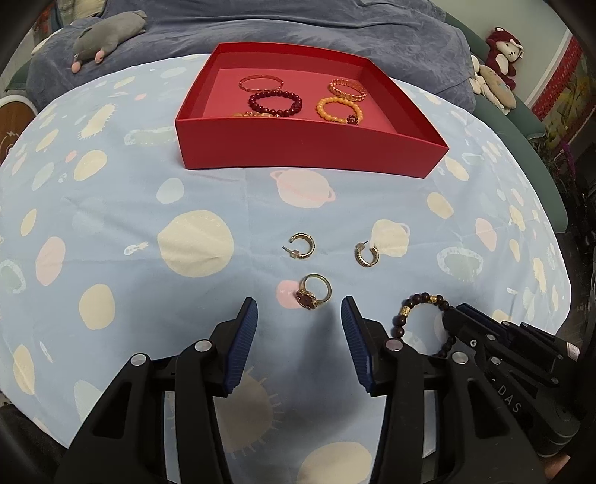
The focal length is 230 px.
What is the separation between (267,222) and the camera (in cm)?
15.8

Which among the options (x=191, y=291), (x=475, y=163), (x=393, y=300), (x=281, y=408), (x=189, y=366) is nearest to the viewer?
(x=189, y=366)

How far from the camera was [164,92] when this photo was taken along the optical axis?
0.222 metres

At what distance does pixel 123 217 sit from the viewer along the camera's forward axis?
0.450 ft

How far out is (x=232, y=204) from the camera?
0.159 m

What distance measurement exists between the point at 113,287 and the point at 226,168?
125 mm

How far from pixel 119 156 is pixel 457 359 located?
283 mm

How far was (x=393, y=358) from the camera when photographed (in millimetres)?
70

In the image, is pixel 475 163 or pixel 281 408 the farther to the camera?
pixel 475 163

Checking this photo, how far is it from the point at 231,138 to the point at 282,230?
7.7 centimetres

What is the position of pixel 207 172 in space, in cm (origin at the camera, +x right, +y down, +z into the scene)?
(-7.3, -5.5, 16.7)

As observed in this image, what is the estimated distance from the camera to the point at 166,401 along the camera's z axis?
0.092 m

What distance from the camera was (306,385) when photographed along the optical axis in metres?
0.114

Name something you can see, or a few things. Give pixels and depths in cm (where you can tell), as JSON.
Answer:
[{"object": "thin pink bangle", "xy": [261, 83]}, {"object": "red box", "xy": [309, 145], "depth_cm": 16.5}, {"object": "gold chain bangle", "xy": [347, 88]}, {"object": "red stone", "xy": [305, 300], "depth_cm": 13.7}, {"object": "orange bead bracelet", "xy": [338, 109]}, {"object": "tabletop", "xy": [123, 231], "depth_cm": 13.3}]

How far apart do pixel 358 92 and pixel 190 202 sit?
29.9 centimetres

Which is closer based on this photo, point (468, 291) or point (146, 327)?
point (146, 327)

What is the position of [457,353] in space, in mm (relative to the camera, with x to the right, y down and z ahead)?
(61, 43, 65)

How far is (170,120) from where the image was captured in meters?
0.194
